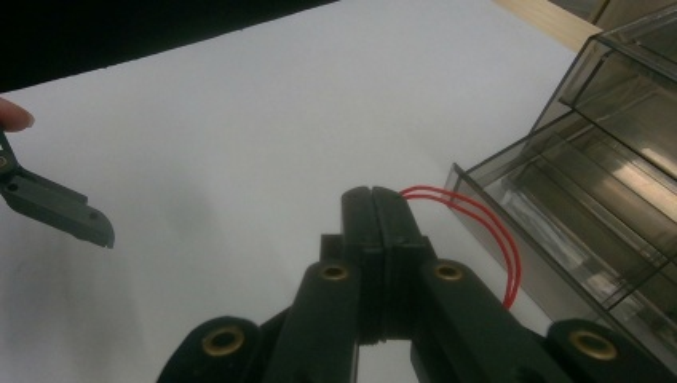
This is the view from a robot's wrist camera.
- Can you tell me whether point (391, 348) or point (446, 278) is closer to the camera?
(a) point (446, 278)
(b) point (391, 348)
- a
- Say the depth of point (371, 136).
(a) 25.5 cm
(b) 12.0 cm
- a
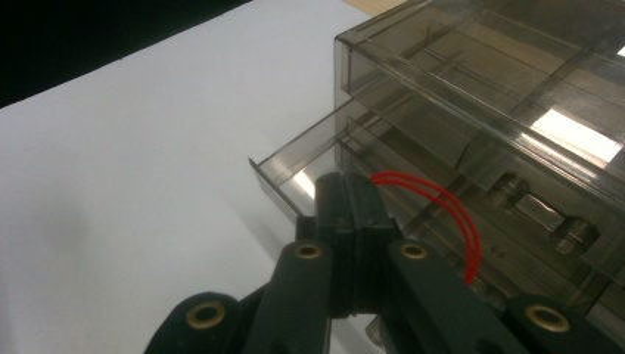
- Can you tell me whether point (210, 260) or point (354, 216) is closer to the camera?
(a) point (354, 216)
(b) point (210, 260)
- a
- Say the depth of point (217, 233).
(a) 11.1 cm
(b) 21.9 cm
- b
